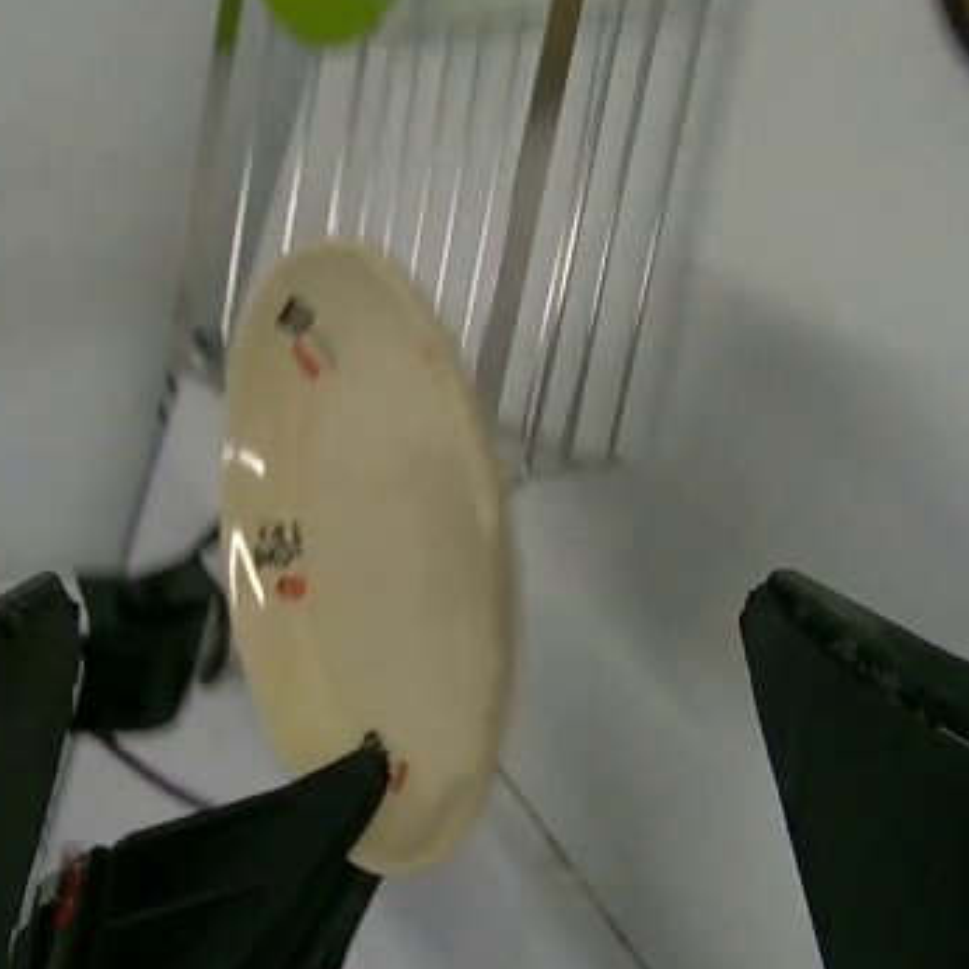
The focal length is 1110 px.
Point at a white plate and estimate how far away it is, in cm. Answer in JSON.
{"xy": [368, 555], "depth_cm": 27.2}
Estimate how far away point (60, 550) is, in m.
0.972
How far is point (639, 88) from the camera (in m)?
0.478
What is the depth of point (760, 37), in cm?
42.7
